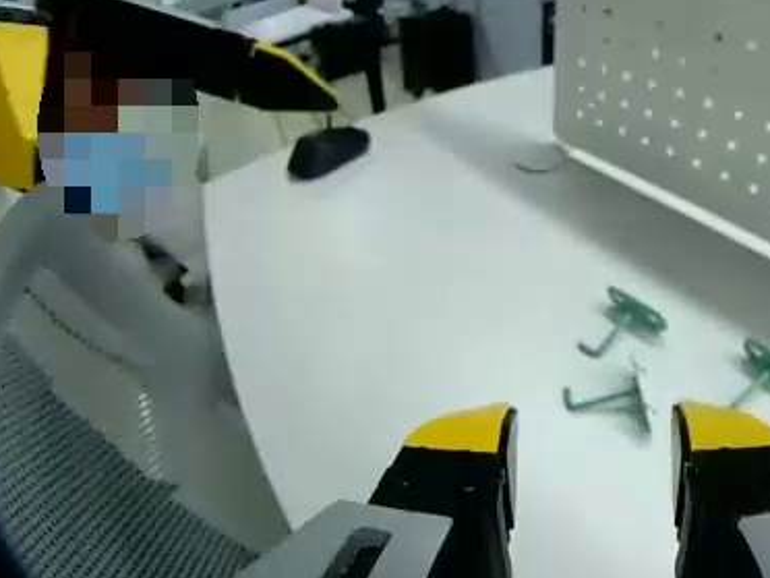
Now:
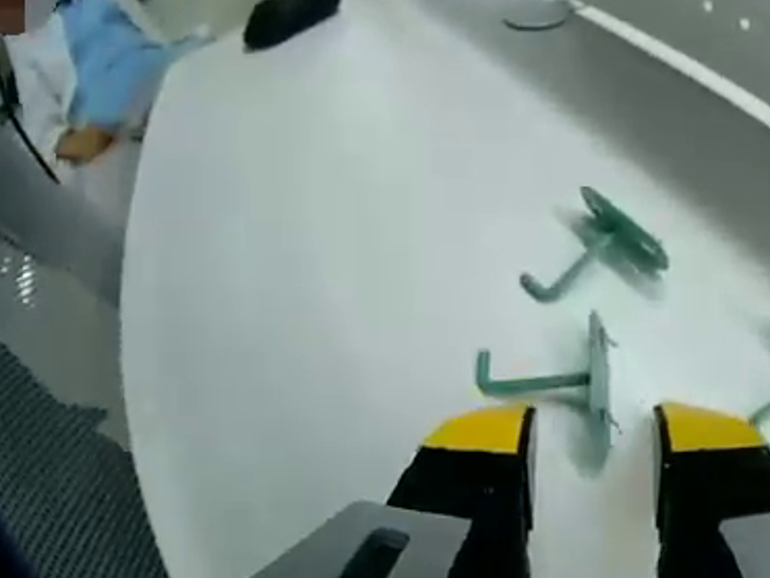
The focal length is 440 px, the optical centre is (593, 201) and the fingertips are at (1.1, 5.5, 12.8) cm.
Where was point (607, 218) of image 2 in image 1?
[626, 304]
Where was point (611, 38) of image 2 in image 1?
[607, 180]
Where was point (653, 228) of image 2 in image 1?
[657, 308]
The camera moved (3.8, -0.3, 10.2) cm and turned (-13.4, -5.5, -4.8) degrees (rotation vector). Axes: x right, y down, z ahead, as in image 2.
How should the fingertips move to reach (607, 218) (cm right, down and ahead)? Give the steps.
Same point in image 1: (626, 304)
Lens distortion: small
Corrected for the turn = (626, 304) rotated by (13.4, 5.5, 4.8) degrees = (663, 204)
Shift in x = 663 - 607 = 56 px
Pixels from centre = 663 - 593 = 70 px
Depth = (focal length * move right - pixels from centre * move ahead) / shift = (440 * 3.8 - 70 * 10.2) / 56 = (1672 - 714) / 56 = 958 / 56 = 17.1 cm
Right of the camera = (x - centre x) * depth / focal length = (607 - 593) * 17.1 / 440 = 0.5 cm
Down from the camera = (y - centre y) * depth / focal length = (218 - 201) * 17.1 / 440 = 0.7 cm
Offset = (right, down, depth) - fingertips = (0.5, 0.7, 17.1) - (1.1, 5.5, 12.8) = (-0.6, -4.8, 4.3) cm
Would the fingertips close on that exact spot? no
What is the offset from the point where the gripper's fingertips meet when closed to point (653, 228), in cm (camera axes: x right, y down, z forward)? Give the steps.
Same point in image 1: (657, 308)
Lens distortion: too large to triangulate
Depth: about 17.9 cm
Right of the camera = (x - centre x) * depth / focal length = (653 - 593) * 17.9 / 440 = 2.4 cm
Down from the camera = (y - centre y) * depth / focal length = (228 - 201) * 17.9 / 440 = 1.1 cm
Offset = (right, down, depth) - fingertips = (2.4, 1.1, 17.9) - (1.1, 5.5, 12.8) = (1.3, -4.4, 5.1) cm
Would the fingertips close on that exact spot? no
